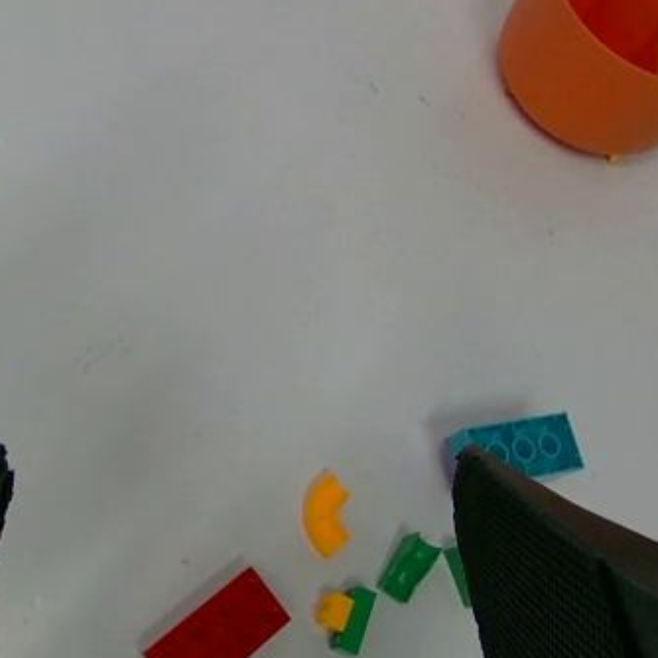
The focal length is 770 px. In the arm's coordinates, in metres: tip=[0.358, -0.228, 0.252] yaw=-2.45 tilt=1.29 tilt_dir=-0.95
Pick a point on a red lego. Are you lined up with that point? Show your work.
Red lego: pixel (217, 639)
Where the gripper would land if lowered straight down: (131, 594)
Offset right in the picture ≈ 0.039 m
Offset up in the picture ≈ -0.020 m
Picture right, in the arm's axes = (cos(yaw), sin(yaw)) = (cos(-2.45), sin(-2.45)) = (-0.770, -0.638)
Picture up, in the arm's axes = (-sin(yaw), cos(yaw)) = (0.638, -0.770)
Move = offset right × picture right + offset up × picture up = 0.039 × (-0.770, -0.638) + (-0.020) × (0.638, -0.770) = (-0.043, -0.009) m
New position = tip + move = (0.358, -0.228) + (-0.043, -0.009) = (0.315, -0.237) m
Distance to move = √((-0.043)² + (-0.009)²) = 0.044 m
Lined up (within 0.02 m)? 0.044 ≥ 0.02, so no
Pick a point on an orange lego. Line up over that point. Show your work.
Orange lego: pixel (328, 511)
Where the gripper would land if lowered straight down: (131, 594)
Offset right in the picture ≈ 0.097 m
Offset up in the picture ≈ 0.045 m
Picture right, in the arm's axes = (cos(yaw), sin(yaw)) = (cos(-2.45), sin(-2.45)) = (-0.770, -0.638)
Picture up, in the arm's axes = (-sin(yaw), cos(yaw)) = (0.638, -0.770)
Move = offset right × picture right + offset up × picture up = 0.097 × (-0.770, -0.638) + 0.045 × (0.638, -0.770) = (-0.046, -0.097) m
New position = tip + move = (0.358, -0.228) + (-0.046, -0.097) = (0.312, -0.325) m
Distance to move = √((-0.046)² + (-0.097)²) = 0.107 m
Lined up already (within 0.02 m)? 0.107 ≥ 0.02, so no
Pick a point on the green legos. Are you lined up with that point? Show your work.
Green legos: pixel (408, 566)
Where the gripper would land if lowered straight down: (131, 594)
Offset right in the picture ≈ 0.138 m
Offset up in the picture ≈ 0.018 m
Picture right, in the arm's axes = (cos(yaw), sin(yaw)) = (cos(-2.45), sin(-2.45)) = (-0.770, -0.638)
Picture up, in the arm's axes = (-sin(yaw), cos(yaw)) = (0.638, -0.770)
Move = offset right × picture right + offset up × picture up = 0.138 × (-0.770, -0.638) + 0.018 × (0.638, -0.770) = (-0.095, -0.102) m
New position = tip + move = (0.358, -0.228) + (-0.095, -0.102) = (0.263, -0.330) m
Distance to move = √((-0.095)² + (-0.102)²) = 0.139 m
Lined up (within 0.02 m)? 0.139 ≥ 0.02, so no
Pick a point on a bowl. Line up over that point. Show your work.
Bowl: pixel (615, 73)
Where the gripper would land if lowered straight down: (131, 594)
Offset right in the picture ≈ 0.258 m
Offset up in the picture ≈ 0.299 m
Picture right, in the arm's axes = (cos(yaw), sin(yaw)) = (cos(-2.45), sin(-2.45)) = (-0.770, -0.638)
Picture up, in the arm's axes = (-sin(yaw), cos(yaw)) = (0.638, -0.770)
Move = offset right × picture right + offset up × picture up = 0.258 × (-0.770, -0.638) + 0.299 × (0.638, -0.770) = (-0.008, -0.395) m
New position = tip + move = (0.358, -0.228) + (-0.008, -0.395) = (0.350, -0.623) m
Distance to move = √((-0.008)² + (-0.395)²) = 0.395 m
Lined up already (within 0.02 m)? 0.395 ≥ 0.02, so no
